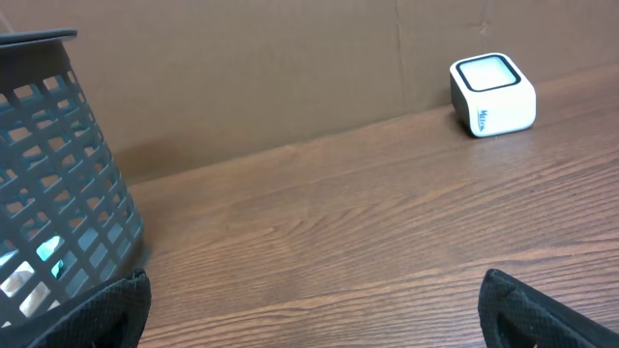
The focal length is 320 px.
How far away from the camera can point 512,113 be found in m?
0.447

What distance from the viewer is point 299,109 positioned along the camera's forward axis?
61.4 cm

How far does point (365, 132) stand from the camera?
1.938 feet

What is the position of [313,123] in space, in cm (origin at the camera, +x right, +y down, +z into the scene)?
(0.6, -10.3, 62.7)

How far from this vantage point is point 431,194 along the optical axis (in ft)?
1.269

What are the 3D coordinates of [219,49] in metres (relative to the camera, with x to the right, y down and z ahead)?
(-0.165, -0.226, 0.563)

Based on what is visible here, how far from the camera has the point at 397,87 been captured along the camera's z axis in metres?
0.595

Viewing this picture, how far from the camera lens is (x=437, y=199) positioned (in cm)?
37.7

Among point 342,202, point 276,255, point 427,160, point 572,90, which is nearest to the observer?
point 276,255

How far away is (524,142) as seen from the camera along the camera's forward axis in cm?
43.2

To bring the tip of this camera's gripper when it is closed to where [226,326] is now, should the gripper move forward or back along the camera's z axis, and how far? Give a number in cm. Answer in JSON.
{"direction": "forward", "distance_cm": 20.1}

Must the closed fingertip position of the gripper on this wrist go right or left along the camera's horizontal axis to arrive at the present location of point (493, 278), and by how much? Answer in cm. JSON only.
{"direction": "right", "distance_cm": 4.7}

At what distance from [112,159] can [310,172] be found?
0.906ft

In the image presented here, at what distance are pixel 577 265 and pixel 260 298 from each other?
0.284 m

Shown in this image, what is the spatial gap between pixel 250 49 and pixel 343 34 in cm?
16.8

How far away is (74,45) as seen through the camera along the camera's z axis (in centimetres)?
55.9

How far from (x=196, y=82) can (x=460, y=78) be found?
18.14 inches

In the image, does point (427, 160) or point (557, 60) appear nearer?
point (427, 160)

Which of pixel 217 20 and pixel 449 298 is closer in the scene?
pixel 449 298

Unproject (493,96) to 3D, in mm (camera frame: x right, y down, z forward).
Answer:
(261, -113, 445)

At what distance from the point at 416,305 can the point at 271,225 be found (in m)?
0.210

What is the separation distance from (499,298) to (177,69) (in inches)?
24.59

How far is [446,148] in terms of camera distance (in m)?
0.469

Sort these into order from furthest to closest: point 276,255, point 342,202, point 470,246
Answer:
point 342,202 → point 276,255 → point 470,246

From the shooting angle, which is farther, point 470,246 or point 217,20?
point 217,20

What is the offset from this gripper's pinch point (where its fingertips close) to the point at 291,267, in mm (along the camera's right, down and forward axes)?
(-20, 66, 246)

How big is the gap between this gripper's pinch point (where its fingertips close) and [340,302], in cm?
21.2
